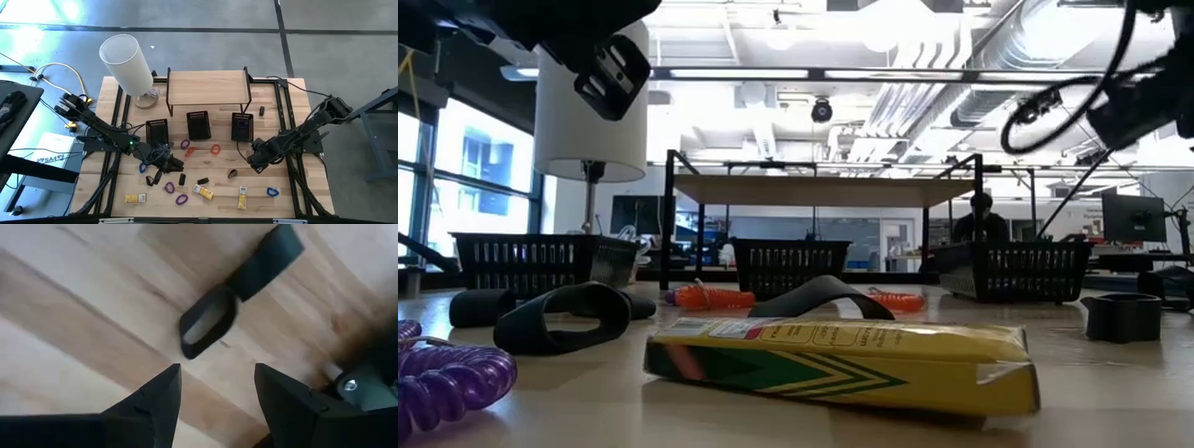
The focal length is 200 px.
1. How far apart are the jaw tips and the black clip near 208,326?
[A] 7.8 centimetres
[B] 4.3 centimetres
[B]
